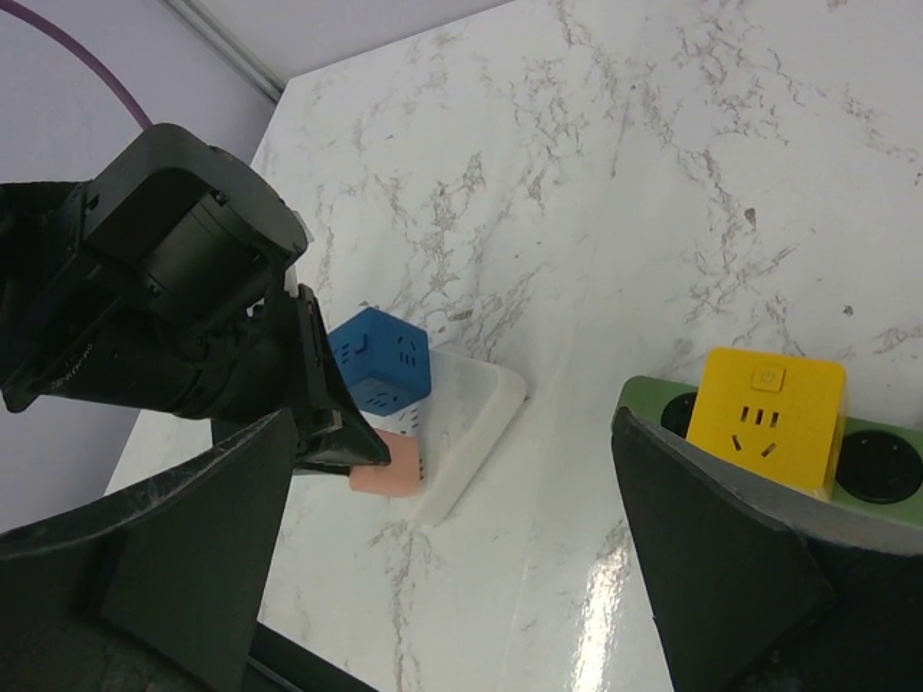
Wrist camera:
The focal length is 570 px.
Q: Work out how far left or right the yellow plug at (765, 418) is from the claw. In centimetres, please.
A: 14.3 cm to the right.
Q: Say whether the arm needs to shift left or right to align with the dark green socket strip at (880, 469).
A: I'm going with right.
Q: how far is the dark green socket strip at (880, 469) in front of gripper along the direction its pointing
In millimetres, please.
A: Looks like 51 mm.
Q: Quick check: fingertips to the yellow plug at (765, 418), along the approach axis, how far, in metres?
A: The yellow plug at (765, 418) is 0.060 m ahead.
